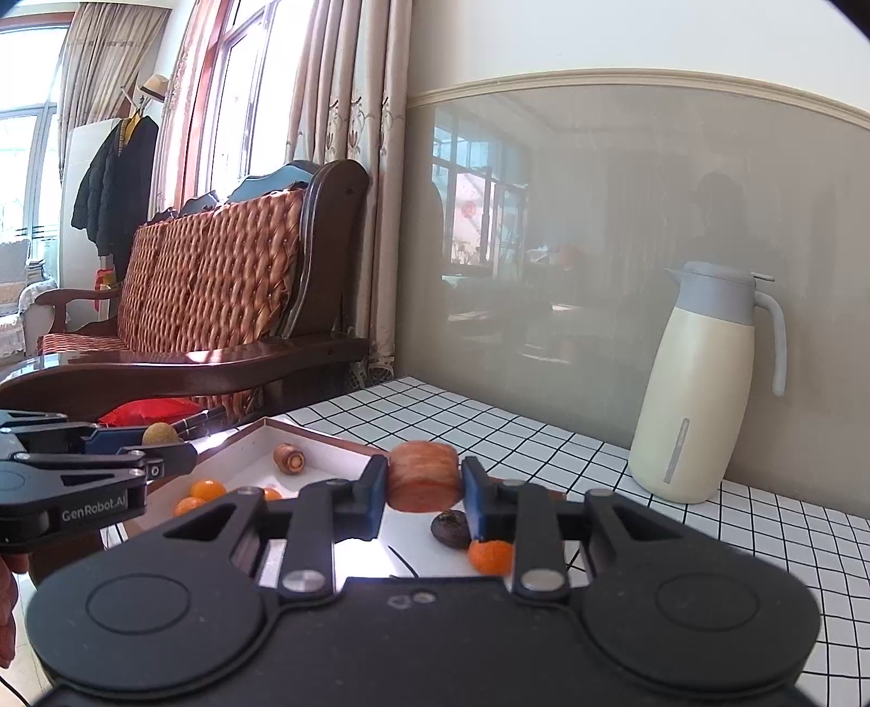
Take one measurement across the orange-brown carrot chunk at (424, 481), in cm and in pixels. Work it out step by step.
Real size ≈ 2.5 cm
Endpoints: (424, 440), (424, 512)
Size in the image = 512 - 440 = 72 px
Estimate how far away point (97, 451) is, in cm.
16.7
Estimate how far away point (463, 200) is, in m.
0.660
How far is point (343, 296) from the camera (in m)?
0.775
